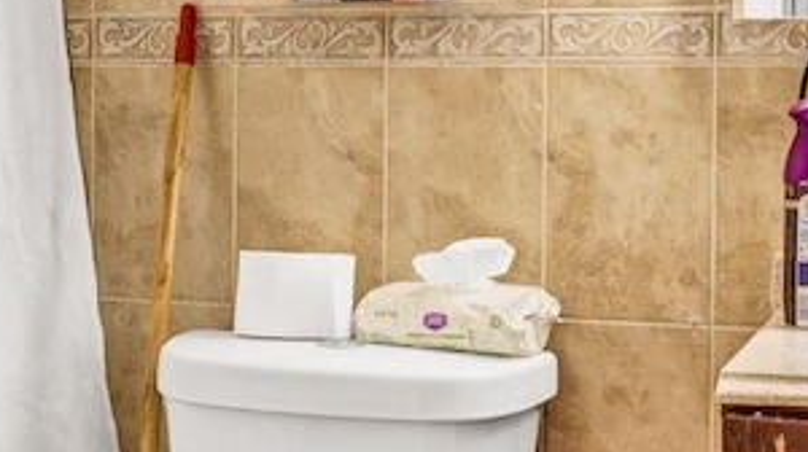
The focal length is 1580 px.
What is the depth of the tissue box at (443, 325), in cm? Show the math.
Opposite edges: (357, 304), (554, 325)
True size ~ 21.4 cm
Size in pixels = sqrt((554 - 357)**2 + (325 - 304)**2) = 198 px
Depth = focal length * true size / size in pixels = 1580 * 21.4 / 198 = 170.8 cm
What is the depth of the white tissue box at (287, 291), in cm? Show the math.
Opposite edges: (233, 297), (355, 297)
True size ~ 13.5 cm
Size in pixels = 355 - 233 = 122 px
Depth = focal length * true size / size in pixels = 1580 * 13.5 / 122 = 174.8 cm
